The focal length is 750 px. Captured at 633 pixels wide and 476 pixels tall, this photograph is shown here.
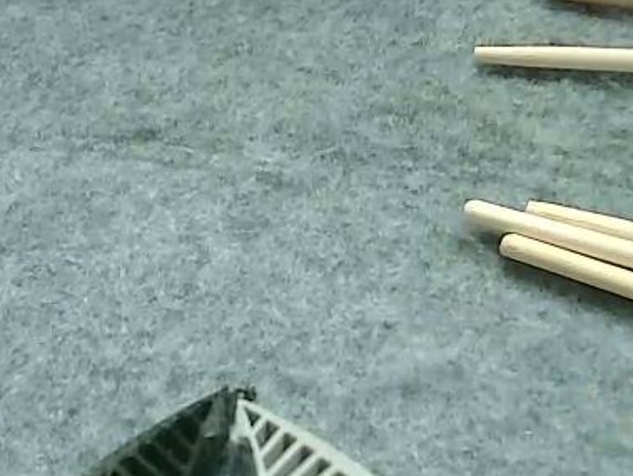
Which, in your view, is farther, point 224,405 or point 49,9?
point 49,9

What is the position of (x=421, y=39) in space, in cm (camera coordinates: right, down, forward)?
(2.9, -5.5, 21.9)

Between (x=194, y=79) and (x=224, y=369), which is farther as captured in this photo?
(x=194, y=79)

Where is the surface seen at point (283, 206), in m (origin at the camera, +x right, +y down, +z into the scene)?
(-0.009, -0.008, 0.200)

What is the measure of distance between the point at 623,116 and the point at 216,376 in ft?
0.390

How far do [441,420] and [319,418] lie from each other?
0.027 metres

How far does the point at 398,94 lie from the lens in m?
0.210

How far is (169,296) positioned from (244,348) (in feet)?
0.086

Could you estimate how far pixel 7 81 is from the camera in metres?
0.241

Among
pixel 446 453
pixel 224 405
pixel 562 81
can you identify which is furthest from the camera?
pixel 562 81

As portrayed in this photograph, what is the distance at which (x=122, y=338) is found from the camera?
18.9 centimetres

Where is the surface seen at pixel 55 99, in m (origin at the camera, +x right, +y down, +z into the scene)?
(-0.081, -0.043, 0.234)

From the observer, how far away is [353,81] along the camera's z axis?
0.708 feet

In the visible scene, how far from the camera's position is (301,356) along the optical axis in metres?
0.178

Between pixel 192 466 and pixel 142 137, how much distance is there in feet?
0.441

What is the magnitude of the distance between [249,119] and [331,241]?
0.156ft

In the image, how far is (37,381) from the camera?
18.7cm

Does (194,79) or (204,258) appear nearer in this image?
(204,258)

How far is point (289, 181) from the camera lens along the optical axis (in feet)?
0.666

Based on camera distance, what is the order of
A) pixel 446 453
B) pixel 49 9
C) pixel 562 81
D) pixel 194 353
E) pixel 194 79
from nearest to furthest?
pixel 446 453, pixel 194 353, pixel 562 81, pixel 194 79, pixel 49 9

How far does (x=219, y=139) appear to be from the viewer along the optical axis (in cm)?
21.4

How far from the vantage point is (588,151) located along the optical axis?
0.192 m

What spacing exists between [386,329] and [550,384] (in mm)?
37
